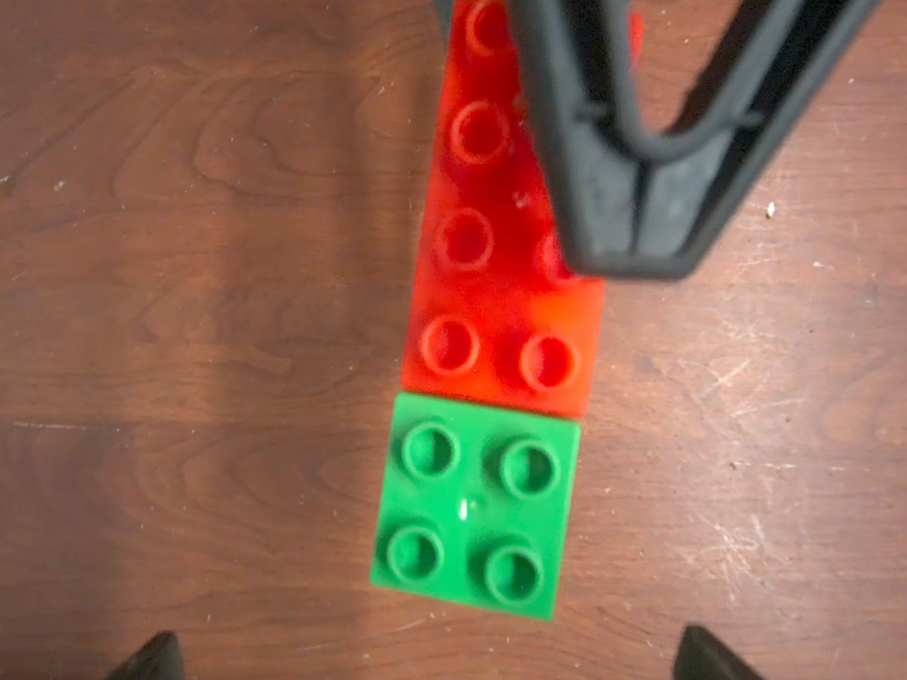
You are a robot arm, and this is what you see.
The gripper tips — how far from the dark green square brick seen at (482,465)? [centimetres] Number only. 3.6
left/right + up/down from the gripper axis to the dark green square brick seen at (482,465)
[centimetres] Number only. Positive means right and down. (0.8, -3.4)
